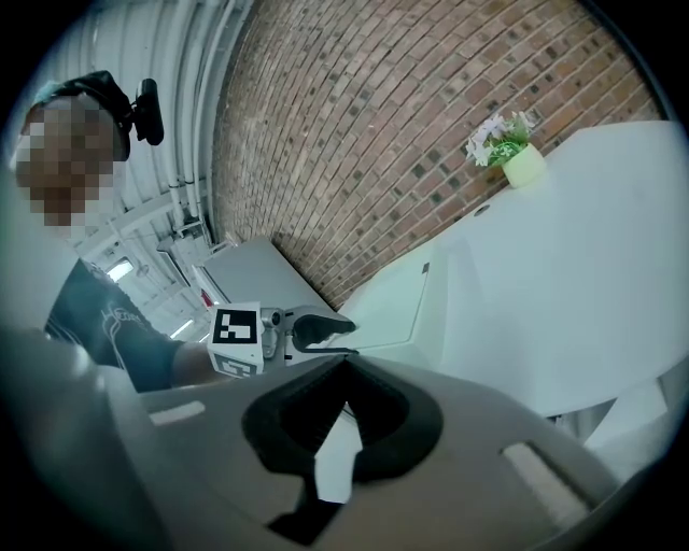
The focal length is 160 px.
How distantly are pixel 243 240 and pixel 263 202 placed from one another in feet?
2.303

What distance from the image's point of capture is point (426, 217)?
58.2cm

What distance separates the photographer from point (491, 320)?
15.3 cm

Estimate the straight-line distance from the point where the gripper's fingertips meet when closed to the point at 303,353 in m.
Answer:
0.111

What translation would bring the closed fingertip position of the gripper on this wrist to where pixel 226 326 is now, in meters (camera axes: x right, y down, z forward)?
(-0.127, 0.006, 0.053)

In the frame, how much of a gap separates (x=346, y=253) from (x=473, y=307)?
0.754 metres

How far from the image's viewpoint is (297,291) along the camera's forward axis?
3.603ft

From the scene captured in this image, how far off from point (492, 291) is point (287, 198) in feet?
3.383

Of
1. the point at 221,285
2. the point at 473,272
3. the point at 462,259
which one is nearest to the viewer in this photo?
the point at 473,272

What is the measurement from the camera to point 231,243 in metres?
1.510

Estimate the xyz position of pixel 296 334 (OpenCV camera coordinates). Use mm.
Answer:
(-71, 89, 233)

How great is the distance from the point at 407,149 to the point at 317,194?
0.484m

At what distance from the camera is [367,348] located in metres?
0.197

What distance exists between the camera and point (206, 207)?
1.734m

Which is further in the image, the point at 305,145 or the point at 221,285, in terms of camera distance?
the point at 221,285

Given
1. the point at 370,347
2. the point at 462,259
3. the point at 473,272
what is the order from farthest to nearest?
the point at 462,259 > the point at 473,272 > the point at 370,347

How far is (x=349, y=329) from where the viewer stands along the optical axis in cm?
26.1

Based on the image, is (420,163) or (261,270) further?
(261,270)

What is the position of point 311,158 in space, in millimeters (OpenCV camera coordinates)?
(-155, -568, 685)

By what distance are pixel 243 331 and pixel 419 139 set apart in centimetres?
70.9

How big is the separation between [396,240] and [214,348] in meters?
0.721

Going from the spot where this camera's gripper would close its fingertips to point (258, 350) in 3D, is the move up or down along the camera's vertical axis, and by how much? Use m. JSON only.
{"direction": "down", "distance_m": 0.029}

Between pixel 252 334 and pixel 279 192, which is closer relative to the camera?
pixel 252 334

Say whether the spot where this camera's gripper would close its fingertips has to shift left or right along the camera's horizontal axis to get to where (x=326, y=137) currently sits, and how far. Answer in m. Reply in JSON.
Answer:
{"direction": "left", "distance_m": 0.067}

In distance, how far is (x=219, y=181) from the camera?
122.8cm

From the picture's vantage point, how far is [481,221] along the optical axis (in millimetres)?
348

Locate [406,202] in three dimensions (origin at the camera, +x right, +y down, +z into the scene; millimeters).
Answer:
(250, -290, 593)
